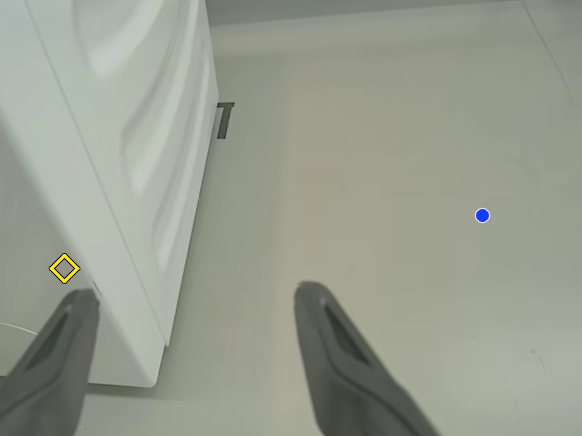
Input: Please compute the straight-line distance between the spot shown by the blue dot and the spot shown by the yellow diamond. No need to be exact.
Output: About 42 centimeters.
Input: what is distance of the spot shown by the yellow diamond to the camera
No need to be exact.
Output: Approximately 27 centimeters.
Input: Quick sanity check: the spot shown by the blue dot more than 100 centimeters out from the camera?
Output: no
